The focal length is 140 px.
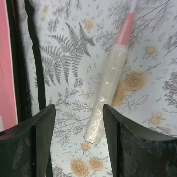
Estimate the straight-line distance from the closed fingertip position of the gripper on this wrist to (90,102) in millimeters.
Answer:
114

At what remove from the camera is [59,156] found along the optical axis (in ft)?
1.008

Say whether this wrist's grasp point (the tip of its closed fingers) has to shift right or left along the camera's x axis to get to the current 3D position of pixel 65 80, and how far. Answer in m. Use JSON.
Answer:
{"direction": "left", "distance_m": 0.033}

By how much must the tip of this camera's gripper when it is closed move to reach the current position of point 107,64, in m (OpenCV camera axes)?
(0.039, -0.058, 0.073)

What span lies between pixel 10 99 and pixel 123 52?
0.256m

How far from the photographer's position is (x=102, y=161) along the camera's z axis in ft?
0.885

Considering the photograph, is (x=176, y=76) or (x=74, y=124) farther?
(x=74, y=124)

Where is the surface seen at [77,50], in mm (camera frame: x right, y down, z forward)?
(-20, -68, 256)

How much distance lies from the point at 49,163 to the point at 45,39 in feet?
0.885

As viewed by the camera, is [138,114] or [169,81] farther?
[138,114]

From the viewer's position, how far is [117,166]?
0.315 ft

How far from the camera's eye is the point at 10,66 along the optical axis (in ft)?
0.946

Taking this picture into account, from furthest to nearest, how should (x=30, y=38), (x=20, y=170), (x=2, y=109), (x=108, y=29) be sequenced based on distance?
(x=2, y=109) → (x=30, y=38) → (x=108, y=29) → (x=20, y=170)

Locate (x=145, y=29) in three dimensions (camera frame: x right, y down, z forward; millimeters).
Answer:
(82, -85, 212)

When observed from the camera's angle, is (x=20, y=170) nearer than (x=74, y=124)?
Yes

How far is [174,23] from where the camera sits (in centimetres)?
19.8

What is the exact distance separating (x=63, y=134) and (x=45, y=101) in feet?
0.255

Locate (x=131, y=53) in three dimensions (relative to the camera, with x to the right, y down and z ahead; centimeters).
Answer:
(6.5, -5.2, 22.4)

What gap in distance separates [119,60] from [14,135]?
17.5cm

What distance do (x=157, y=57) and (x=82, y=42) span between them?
4.73 inches

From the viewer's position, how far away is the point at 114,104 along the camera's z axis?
24.5cm

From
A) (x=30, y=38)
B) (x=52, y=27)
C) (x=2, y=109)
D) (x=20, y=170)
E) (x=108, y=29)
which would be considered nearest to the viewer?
(x=20, y=170)

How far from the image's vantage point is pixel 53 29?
268 millimetres

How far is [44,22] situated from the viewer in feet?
0.899

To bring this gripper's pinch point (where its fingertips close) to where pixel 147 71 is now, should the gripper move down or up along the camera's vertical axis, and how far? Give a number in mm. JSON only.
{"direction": "up", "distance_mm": 46}

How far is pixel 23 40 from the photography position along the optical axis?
299 mm

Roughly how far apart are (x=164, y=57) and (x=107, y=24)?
0.098 metres
